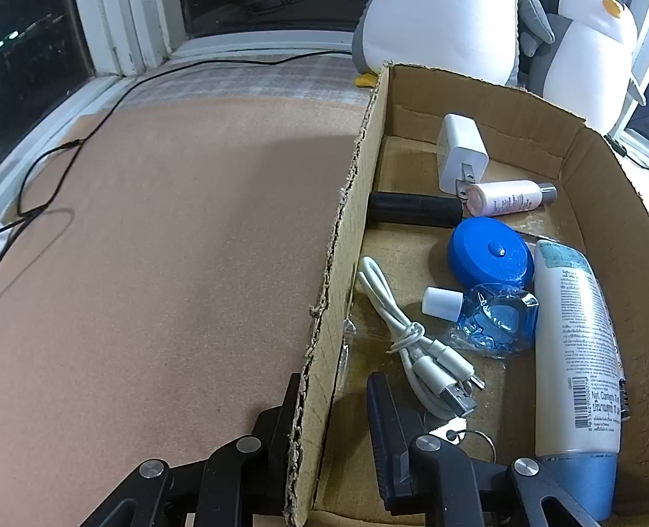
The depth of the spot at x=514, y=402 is 0.117 metres.
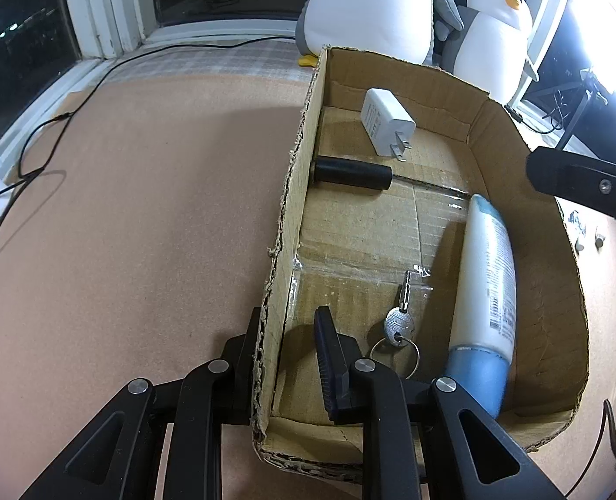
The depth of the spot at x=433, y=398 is 0.064 metres.
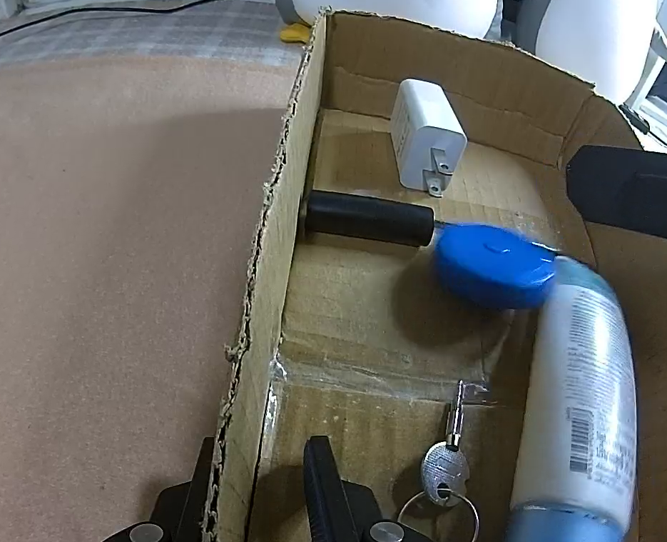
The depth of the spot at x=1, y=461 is 0.105 metres.
